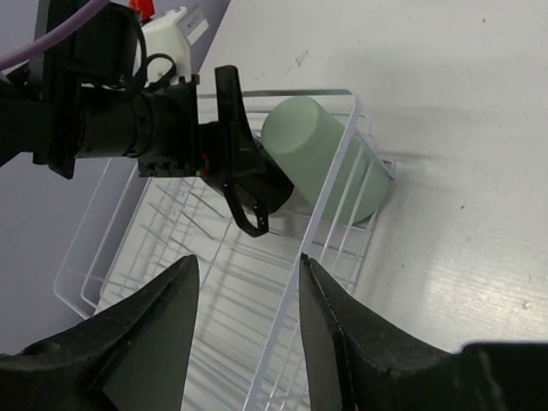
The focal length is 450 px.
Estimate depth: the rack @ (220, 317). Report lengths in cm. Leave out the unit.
55.4
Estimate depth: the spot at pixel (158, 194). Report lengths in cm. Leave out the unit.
74.8
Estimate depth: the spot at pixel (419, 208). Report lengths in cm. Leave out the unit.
43.8
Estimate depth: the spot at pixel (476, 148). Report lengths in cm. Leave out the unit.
42.3
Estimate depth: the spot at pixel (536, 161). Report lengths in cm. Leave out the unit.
38.6
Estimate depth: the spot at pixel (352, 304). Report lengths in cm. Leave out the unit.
10.1
